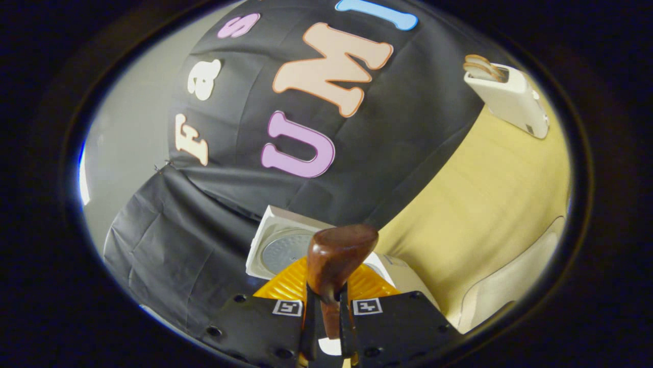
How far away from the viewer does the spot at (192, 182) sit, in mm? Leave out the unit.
693

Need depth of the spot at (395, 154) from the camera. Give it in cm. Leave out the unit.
56.3

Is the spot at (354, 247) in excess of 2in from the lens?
Yes

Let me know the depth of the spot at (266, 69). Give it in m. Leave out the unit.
0.417

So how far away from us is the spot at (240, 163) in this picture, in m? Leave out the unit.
0.656

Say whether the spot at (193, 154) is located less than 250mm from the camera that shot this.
No

